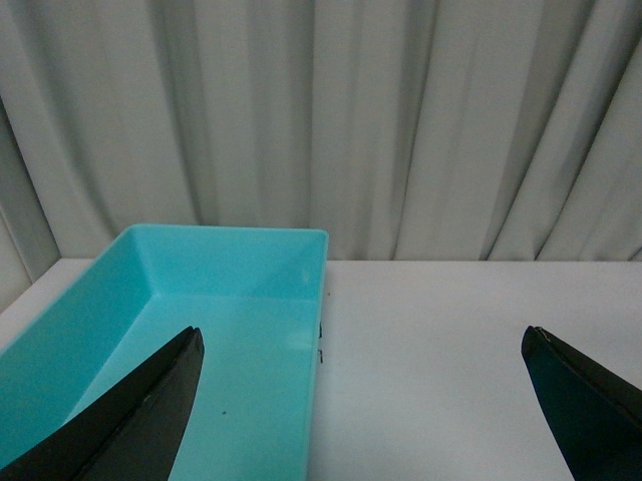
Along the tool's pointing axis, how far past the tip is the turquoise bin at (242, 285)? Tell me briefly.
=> About 13.3 in.
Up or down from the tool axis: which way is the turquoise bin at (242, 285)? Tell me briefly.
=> Move the gripper down.
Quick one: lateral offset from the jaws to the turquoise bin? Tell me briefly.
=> Approximately 4.2 in left.
